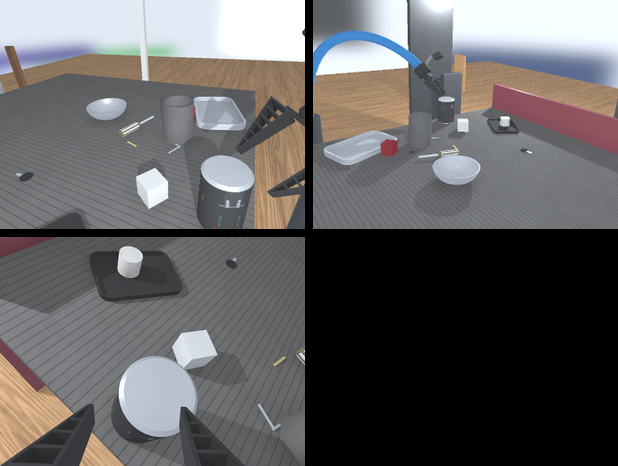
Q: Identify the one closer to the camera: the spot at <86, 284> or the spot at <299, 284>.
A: The spot at <86, 284>
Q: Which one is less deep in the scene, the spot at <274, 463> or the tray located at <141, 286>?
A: The spot at <274, 463>
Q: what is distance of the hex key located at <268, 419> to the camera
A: Approximately 31.4 centimeters
